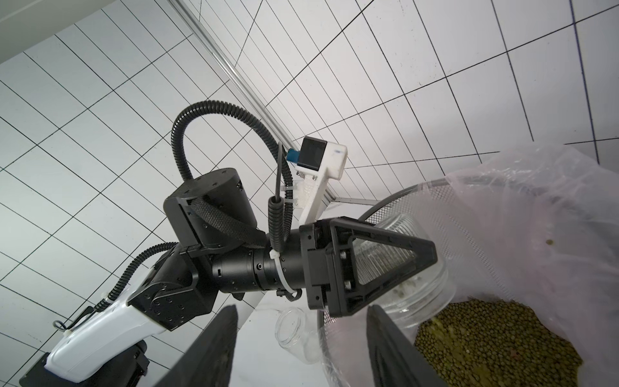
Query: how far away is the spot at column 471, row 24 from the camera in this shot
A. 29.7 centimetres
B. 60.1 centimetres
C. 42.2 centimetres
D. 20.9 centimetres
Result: A
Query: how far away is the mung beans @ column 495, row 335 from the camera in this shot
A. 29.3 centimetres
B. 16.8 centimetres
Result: A
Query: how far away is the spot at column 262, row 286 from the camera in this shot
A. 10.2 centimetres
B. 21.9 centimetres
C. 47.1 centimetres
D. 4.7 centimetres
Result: B
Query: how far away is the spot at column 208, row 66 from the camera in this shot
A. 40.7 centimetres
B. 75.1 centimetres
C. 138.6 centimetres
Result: B
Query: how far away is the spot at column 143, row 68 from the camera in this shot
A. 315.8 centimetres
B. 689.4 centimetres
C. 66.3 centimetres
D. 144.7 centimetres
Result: C
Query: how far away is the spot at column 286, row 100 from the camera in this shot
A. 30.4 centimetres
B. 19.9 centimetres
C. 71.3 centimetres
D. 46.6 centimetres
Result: C
